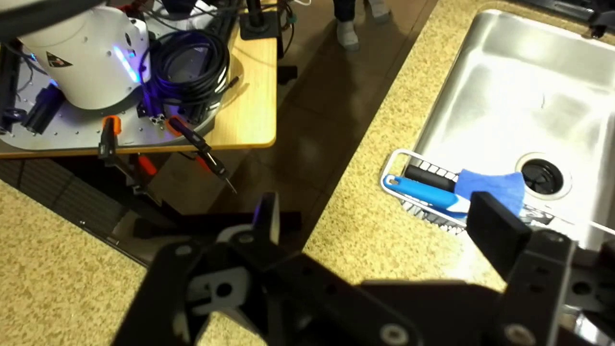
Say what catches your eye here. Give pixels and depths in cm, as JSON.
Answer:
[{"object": "sink", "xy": [528, 96], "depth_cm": 84.7}]

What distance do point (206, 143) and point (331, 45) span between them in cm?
146.0

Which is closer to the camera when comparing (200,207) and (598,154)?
(598,154)

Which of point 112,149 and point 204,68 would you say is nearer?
point 112,149

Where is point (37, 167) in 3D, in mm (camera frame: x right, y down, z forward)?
(-1217, -26, 1575)

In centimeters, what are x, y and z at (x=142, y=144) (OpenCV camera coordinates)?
(-30.7, -5.3, 64.6)

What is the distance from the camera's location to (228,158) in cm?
162.6

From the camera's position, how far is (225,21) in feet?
2.432

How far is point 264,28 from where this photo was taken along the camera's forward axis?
0.760m

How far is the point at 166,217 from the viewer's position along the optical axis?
1257mm

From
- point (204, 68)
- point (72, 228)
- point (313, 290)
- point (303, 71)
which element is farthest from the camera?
point (303, 71)

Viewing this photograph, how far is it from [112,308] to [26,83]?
19.32 inches

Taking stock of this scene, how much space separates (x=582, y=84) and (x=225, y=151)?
4.340 ft

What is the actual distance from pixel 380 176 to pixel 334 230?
12.7cm

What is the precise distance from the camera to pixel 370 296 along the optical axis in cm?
8.1

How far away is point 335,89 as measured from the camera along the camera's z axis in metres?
1.775

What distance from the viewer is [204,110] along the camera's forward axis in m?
0.659

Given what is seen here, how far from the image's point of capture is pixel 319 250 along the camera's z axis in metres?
0.565
